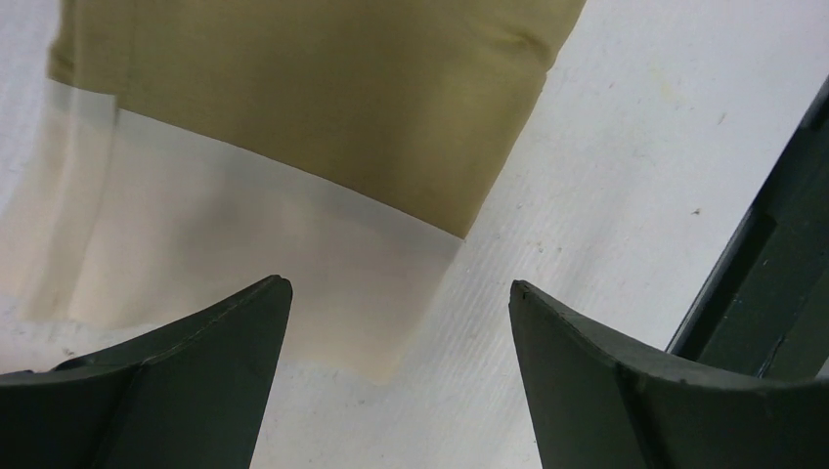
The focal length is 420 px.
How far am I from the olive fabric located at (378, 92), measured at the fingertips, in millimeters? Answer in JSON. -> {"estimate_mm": 71}
